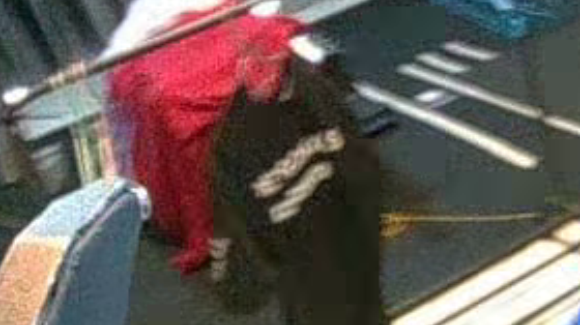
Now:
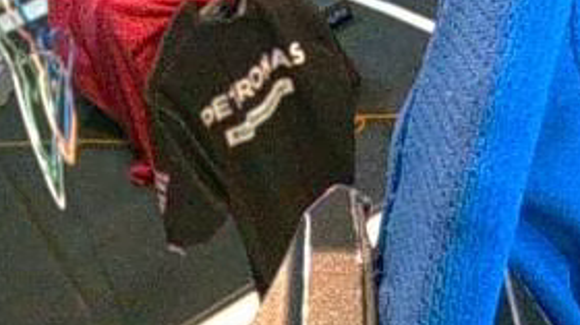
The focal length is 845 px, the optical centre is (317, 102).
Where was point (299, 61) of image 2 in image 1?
[334, 148]
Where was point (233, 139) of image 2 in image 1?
[276, 216]
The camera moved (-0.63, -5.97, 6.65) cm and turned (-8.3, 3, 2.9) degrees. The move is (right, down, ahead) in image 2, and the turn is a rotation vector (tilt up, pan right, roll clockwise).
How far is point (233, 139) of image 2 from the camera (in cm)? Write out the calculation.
In image 1: (276, 216)
Lens distortion: small
With the camera's turn undone = (276, 216) rotated by (8.3, -3, -2.9) degrees = (235, 96)
Parallax in y = 96 - 139 = -43 px
Pixels from centre = 96 - 102 = -6 px
Depth = (focal length * move down - pixels from centre * move ahead) / parallax = (845 * (-5.97) - (-6) * 6.65) / (-43) = (-5044.65 - (-39.9)) / (-43) = -5004.75 / (-43) = 116.4 cm
